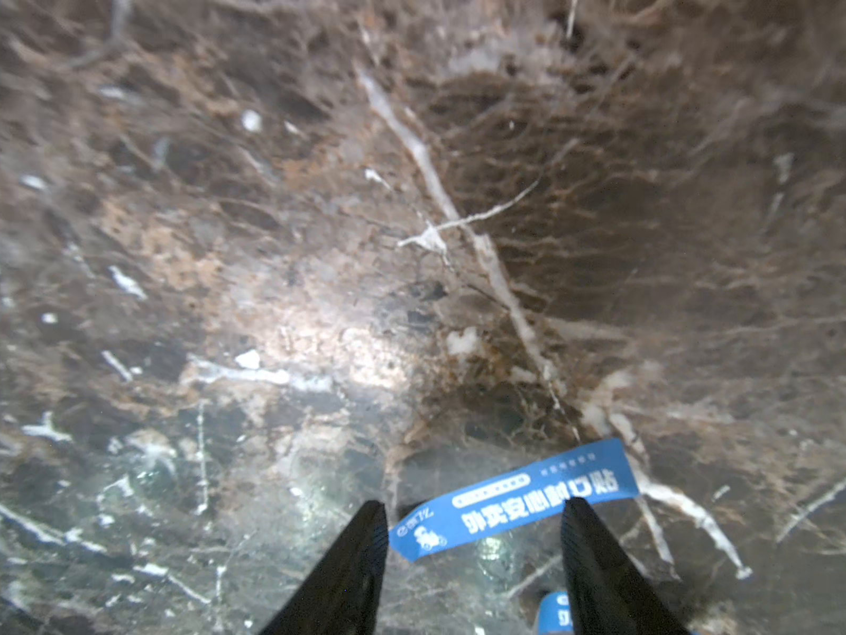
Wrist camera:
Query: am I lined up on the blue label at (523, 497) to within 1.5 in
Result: yes
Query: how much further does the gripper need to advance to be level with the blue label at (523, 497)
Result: 1.3 cm
